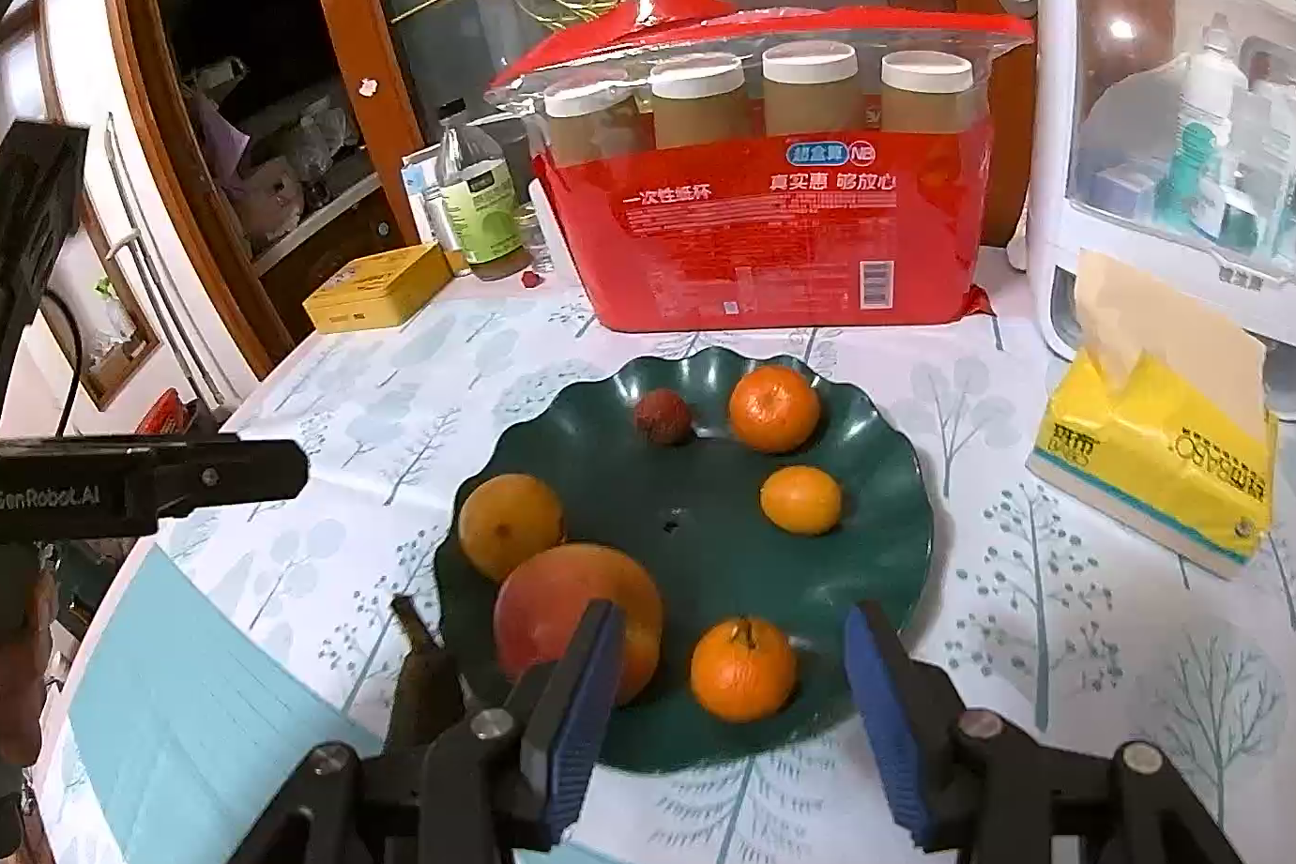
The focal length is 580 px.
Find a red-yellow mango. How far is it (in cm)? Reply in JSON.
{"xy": [563, 607], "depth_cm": 18.8}
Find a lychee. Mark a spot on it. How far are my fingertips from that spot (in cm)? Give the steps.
Where the fingertips would meet: at (738, 621), depth ≈ 12.9 cm
Lychee: at (659, 416), depth ≈ 30.7 cm
Ahead = object depth − fingertip depth = 30.7 − 12.9 = 17.8 cm
Right of the fingertips ≈ -4.1 cm
Down from the fingertips ≈ -6.2 cm
Straight-line distance = √(ahead² + right² + down²) = √(17.8² + (-4.1)² + (-6.2)²) = 19.3 cm
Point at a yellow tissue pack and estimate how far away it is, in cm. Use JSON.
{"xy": [1164, 457], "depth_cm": 20.9}
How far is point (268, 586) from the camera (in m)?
0.294
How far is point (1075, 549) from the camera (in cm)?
24.1
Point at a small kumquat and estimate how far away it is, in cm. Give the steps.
Position in the image: (800, 501)
Edge pixels: (759, 501), (843, 501)
Size in pixels = 843 − 759 = 84 px
Physical size ≈ 3.8 cm
Depth = focal length × physical size / size in pixels = 580 × 3.8 / 84 = 26.2 cm
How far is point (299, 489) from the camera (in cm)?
14.1
